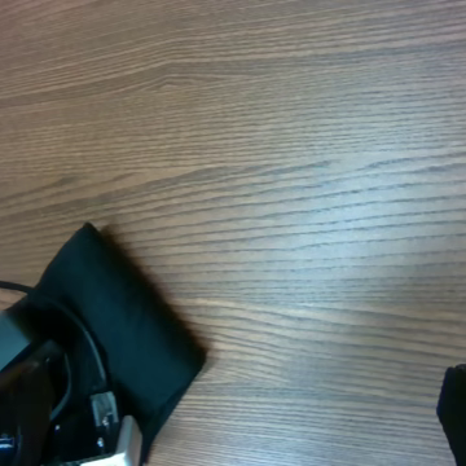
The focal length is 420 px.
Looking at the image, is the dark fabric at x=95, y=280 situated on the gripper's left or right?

left

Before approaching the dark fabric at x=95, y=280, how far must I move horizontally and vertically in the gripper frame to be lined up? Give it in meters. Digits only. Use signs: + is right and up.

[-0.14, -0.13]

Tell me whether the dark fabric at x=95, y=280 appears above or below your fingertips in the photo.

above

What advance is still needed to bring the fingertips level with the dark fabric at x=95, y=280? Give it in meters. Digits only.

0.26

